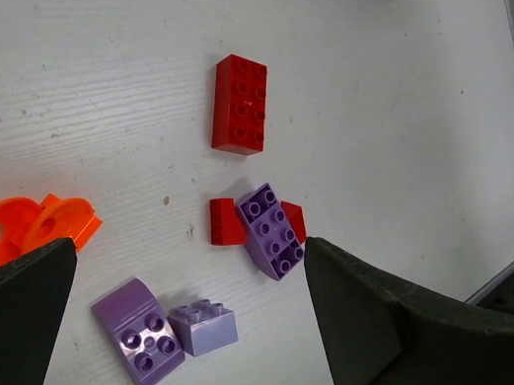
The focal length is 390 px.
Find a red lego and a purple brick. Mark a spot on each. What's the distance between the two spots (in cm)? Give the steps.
Red lego: pixel (242, 77), depth ≈ 26.5 cm
Purple brick: pixel (132, 317), depth ≈ 21.9 cm
Offset across the image ≈ 16.6 cm
Depth offset = 26.5 - 21.9 = 4.6 cm
Straight-line distance = √(offset across the image² + depth offset²) = √(16.6² + 4.6²) = 17.2 cm
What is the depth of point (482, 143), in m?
0.465
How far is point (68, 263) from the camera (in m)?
0.146
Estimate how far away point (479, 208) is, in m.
0.452
